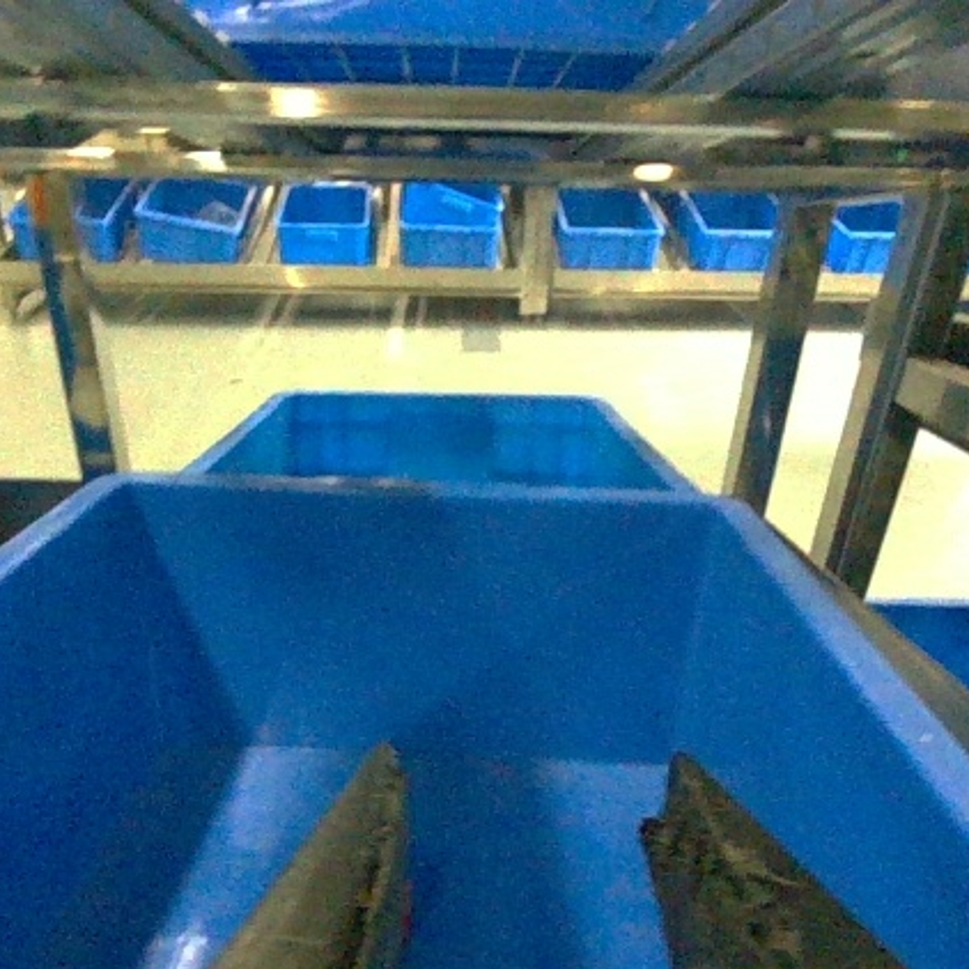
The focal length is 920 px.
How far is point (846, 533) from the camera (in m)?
0.878
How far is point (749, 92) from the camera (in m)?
0.308
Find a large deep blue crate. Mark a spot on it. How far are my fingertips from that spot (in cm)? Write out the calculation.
Where the fingertips would meet: at (530, 784), depth ≈ 10.1 cm
Large deep blue crate: at (416, 437), depth ≈ 90.6 cm
Ahead = object depth - fingertip depth = 90.6 - 10.1 = 80.5 cm
Right of the fingertips ≈ -4.0 cm
Down from the fingertips ≈ -16.0 cm
Total distance = √(ahead² + right² + down²) = √(80.5² + (-4.0)² + (-16.0)²) = 82.2 cm
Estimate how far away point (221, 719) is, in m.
0.553
